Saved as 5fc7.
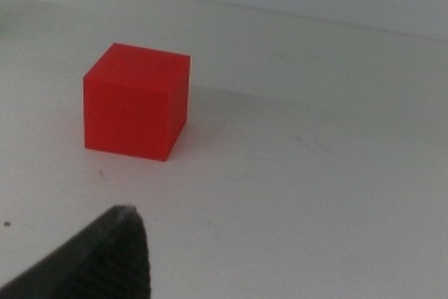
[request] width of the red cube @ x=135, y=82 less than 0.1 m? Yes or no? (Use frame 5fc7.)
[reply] Yes
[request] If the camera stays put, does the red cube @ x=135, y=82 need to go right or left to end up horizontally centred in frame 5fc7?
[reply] right
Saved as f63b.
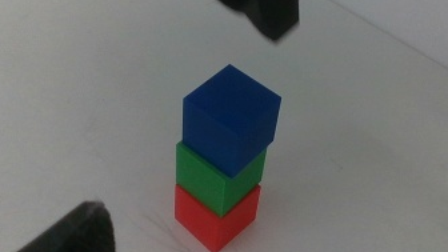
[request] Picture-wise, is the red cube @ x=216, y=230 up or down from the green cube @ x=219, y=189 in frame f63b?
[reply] down
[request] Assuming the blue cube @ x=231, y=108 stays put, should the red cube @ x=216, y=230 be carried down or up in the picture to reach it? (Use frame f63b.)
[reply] up
